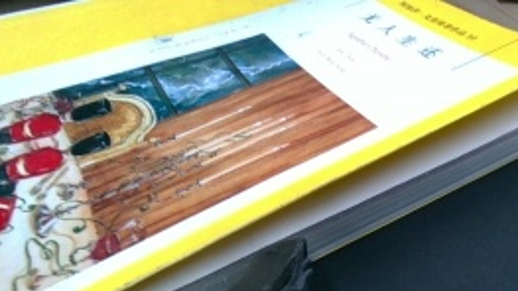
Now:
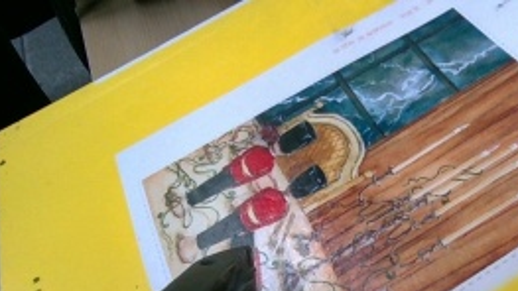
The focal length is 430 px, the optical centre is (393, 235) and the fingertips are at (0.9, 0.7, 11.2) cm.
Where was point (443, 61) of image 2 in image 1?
[245, 65]
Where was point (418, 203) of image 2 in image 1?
[189, 157]
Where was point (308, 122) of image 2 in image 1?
[107, 100]
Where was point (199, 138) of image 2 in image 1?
out of view
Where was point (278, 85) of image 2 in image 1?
[85, 69]
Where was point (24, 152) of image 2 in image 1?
out of view
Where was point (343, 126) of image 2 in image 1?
[141, 105]
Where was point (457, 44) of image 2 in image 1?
[260, 56]
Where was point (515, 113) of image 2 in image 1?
[290, 99]
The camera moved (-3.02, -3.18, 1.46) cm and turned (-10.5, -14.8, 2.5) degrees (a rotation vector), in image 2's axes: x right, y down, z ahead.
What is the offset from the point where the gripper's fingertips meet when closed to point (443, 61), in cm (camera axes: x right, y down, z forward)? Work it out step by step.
Match in image 1: (245, 65)
Lens distortion: small
Corrected for the turn = (245, 65) rotated by (10.5, 14.8, -2.5) degrees = (345, -17)
Shift in x = 345 - 443 = -98 px
Pixels from centre = 345 - 393 = -48 px
Depth = (focal length · move right - pixels from centre · move ahead) / shift = (430 · (-3.02) - (-48) · 1.46) / (-98) = (-1298.6 - (-70.08)) / (-98) = -1228.52 / (-98) = 12.5 cm
Right of the camera = (x - centre x) · depth / focal length = (443 - 393) · 12.5 / 430 = 1.5 cm
Down from the camera = (y - centre y) · depth / focal length = (61 - 235) · 12.5 / 430 = -5.1 cm
Offset = (right, down, depth) - fingertips = (1.5, -5.1, 12.5) - (0.9, 0.7, 11.2) = (0.6, -5.8, 1.3) cm
Between the fingers? no
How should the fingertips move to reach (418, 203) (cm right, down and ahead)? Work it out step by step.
Match in image 1: (189, 157)
Lens distortion: small
Corrected for the turn = (189, 157) rotated by (10.5, 14.8, -2.5) degrees = (302, 88)
Shift in x = 302 - 418 = -116 px
Pixels from centre = 302 - 393 = -91 px
Depth = (focal length · move right - pixels from centre · move ahead) / shift = (430 · (-3.02) - (-91) · 1.46) / (-116) = (-1298.6 - (-132.86)) / (-116) = -1165.74 / (-116) = 10.0 cm
Right of the camera = (x - centre x) · depth / focal length = (418 - 393) · 10.0 / 430 = 0.6 cm
Down from the camera = (y - centre y) · depth / focal length = (203 - 235) · 10.0 / 430 = -0.7 cm
Offset = (right, down, depth) - fingertips = (0.6, -0.7, 10.0) - (0.9, 0.7, 11.2) = (-0.3, -1.4, -1.2) cm
Between the fingers? maybe
